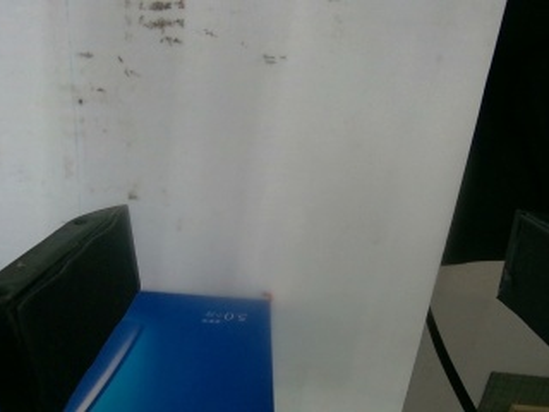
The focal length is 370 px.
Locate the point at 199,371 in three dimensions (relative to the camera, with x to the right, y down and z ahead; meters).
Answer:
(-0.046, 0.101, 0.228)

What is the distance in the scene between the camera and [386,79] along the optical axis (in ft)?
0.88

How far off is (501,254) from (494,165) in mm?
121

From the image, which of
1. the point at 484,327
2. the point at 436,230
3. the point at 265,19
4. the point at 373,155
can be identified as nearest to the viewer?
the point at 265,19

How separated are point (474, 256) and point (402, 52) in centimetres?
30.3

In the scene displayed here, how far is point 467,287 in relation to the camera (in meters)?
1.06

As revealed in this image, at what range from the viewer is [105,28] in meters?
0.25

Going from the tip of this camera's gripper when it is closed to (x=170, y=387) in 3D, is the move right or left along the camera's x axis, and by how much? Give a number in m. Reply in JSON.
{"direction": "left", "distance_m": 0.072}

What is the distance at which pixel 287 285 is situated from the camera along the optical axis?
315 mm

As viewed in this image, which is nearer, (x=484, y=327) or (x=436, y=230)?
(x=436, y=230)

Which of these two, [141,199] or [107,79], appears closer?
[107,79]

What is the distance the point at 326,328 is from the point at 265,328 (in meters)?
0.08

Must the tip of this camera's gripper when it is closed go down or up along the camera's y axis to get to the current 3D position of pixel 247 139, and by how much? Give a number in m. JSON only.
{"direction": "up", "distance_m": 0.051}

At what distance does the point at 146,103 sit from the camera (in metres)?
0.27

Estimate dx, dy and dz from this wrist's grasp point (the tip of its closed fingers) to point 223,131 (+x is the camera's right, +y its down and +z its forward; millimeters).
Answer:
(-49, -57, 164)

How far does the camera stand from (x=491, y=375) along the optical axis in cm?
116.9

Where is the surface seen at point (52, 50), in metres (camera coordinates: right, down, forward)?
(-0.151, -0.106, 0.255)

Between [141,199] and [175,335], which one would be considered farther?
[141,199]

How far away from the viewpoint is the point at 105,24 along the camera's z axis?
25.2 cm

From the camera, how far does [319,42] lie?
26.0cm

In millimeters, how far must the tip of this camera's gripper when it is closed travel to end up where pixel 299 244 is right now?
196

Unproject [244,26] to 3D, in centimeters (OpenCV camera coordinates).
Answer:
(-2.1, -12.3, 25.5)

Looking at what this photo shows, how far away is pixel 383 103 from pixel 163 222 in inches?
7.51

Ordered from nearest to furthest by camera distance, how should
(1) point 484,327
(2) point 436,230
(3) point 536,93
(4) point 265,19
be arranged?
(4) point 265,19 < (2) point 436,230 < (3) point 536,93 < (1) point 484,327

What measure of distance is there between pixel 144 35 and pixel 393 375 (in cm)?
35.5

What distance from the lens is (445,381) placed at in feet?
3.85

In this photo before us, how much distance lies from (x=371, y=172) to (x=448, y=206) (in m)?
0.07
